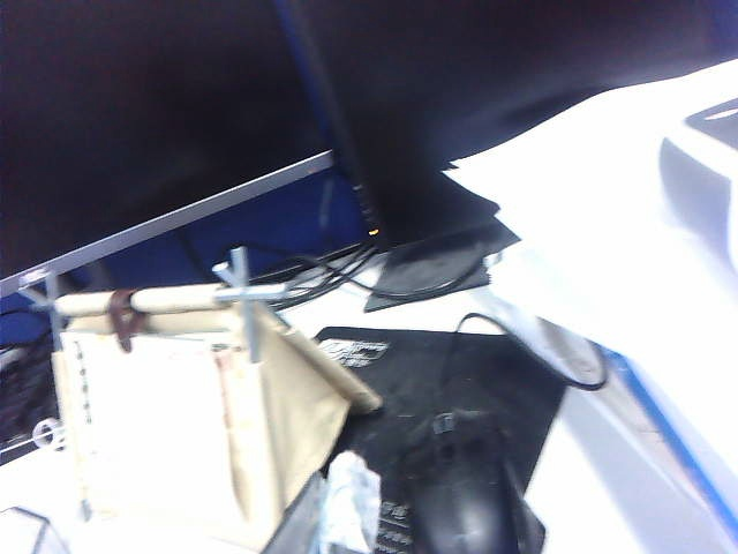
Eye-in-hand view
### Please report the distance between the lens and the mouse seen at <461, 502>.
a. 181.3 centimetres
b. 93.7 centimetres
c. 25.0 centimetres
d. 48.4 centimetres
c.

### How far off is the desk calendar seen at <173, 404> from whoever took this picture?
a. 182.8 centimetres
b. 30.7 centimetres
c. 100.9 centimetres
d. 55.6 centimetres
b.

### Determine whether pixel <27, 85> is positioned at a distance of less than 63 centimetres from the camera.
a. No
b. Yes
b.

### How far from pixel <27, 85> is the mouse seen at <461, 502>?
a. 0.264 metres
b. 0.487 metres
b.

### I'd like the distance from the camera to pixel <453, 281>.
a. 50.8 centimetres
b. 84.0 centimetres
a.

